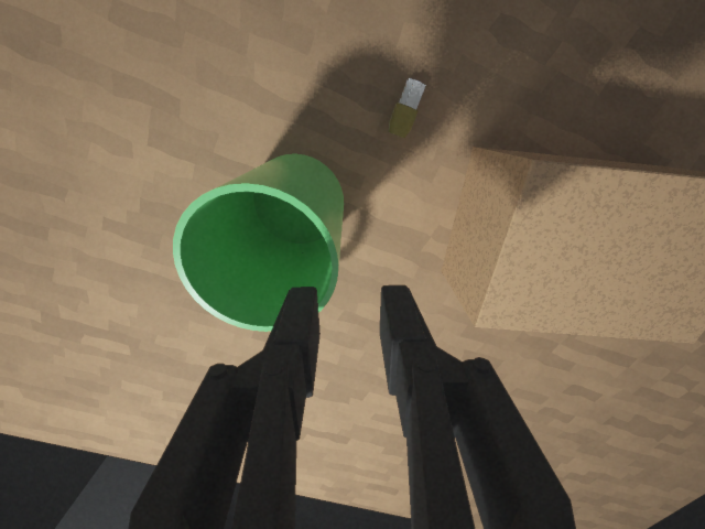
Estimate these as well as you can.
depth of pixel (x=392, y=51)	188 millimeters
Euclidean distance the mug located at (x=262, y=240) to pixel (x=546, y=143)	218 millimeters
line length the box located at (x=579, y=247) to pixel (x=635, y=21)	150 millimeters
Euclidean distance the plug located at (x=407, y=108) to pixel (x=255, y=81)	102 millimeters
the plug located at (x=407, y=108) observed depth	191 millimeters
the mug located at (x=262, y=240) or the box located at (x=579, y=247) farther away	The mug
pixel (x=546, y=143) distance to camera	212 millimeters
